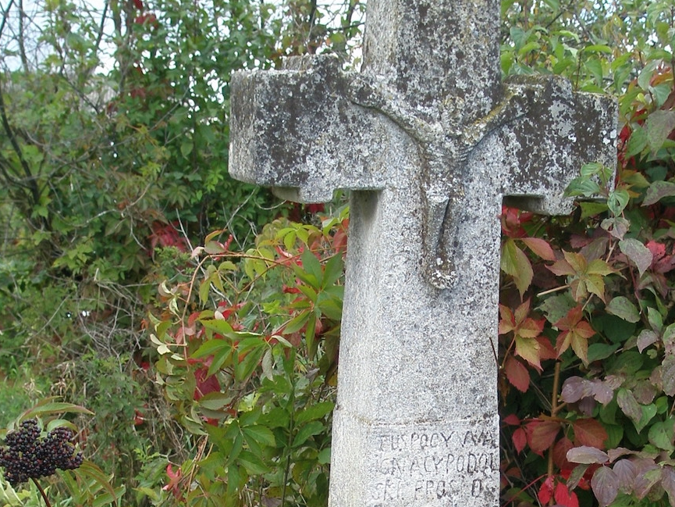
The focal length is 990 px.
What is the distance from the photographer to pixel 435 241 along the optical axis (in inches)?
97.8

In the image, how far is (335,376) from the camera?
3.06 meters

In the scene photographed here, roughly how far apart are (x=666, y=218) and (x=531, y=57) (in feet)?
4.48

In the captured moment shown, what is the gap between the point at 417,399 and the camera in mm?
2510

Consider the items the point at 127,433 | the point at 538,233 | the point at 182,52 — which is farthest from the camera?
the point at 182,52

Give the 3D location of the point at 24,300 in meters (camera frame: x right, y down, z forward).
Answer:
(-1.82, 0.27, 5.92)

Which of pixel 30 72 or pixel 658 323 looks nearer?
pixel 658 323

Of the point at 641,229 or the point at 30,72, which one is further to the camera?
the point at 30,72

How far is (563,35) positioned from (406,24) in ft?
4.08

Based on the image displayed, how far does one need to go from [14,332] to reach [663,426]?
14.7 feet

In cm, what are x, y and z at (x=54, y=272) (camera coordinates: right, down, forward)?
(-167, 11, 598)

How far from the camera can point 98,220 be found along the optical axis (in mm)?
5759

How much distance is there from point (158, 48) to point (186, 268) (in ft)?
4.49

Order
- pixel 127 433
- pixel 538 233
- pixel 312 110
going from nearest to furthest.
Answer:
pixel 312 110 → pixel 538 233 → pixel 127 433

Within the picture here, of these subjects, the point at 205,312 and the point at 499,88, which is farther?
the point at 205,312

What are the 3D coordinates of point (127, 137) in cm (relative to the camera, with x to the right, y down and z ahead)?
(-119, -66, 571)

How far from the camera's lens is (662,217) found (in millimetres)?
2828

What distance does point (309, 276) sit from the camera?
2877 mm

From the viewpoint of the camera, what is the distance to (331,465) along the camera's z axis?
277cm

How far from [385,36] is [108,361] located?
2912 mm

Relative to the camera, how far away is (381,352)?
2.47m

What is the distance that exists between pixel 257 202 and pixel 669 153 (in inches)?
122

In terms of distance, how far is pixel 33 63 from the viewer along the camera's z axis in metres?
6.18
